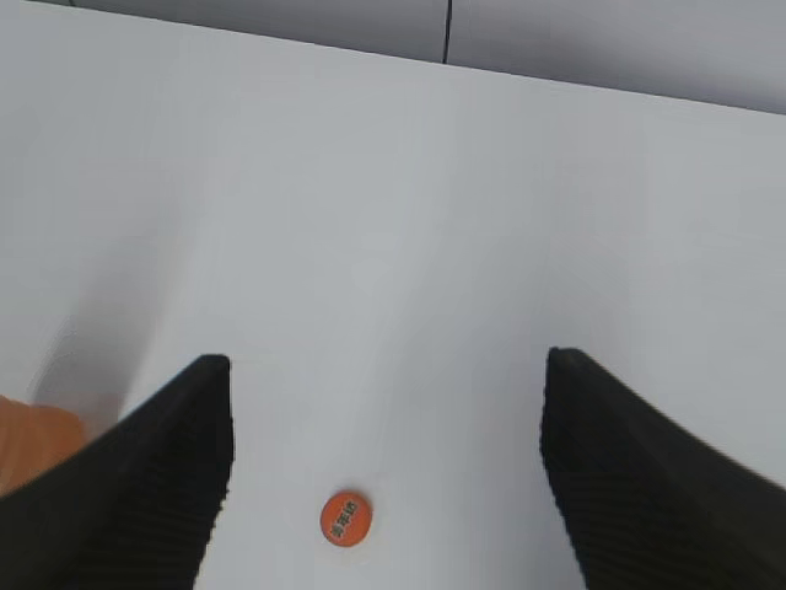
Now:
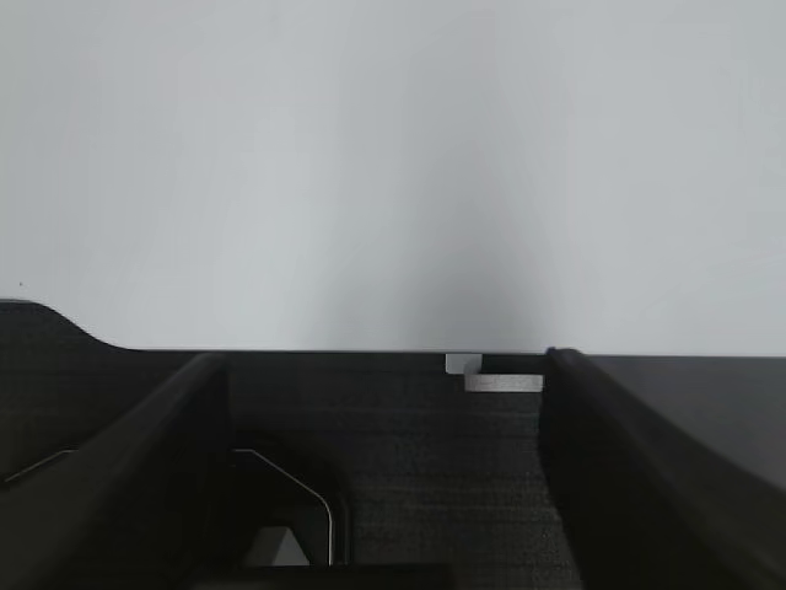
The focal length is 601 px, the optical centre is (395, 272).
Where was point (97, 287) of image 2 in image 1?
out of view
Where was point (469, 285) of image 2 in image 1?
out of view
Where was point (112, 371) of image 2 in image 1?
out of view
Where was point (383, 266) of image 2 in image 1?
out of view
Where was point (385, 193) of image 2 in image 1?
out of view
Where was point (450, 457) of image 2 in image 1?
out of view
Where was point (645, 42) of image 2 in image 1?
out of view
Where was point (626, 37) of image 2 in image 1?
out of view
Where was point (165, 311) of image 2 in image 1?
out of view
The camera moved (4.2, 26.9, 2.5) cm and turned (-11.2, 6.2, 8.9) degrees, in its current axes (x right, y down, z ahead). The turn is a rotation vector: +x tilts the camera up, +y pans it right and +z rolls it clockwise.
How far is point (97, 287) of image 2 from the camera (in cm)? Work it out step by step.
In image 1: out of view, so can't triangulate
Estimated depth ~ 32.1 cm
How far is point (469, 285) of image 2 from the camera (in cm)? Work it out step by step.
In image 1: out of view, so can't triangulate
Estimated depth ~ 32.8 cm
